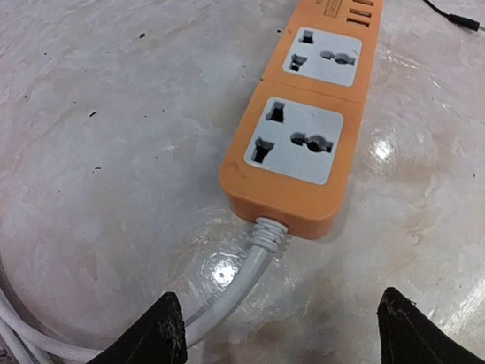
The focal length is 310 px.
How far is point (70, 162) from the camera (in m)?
0.158
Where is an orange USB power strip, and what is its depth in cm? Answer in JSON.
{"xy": [288, 162], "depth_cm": 12.1}
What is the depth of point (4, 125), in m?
0.174
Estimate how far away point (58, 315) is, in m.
0.116
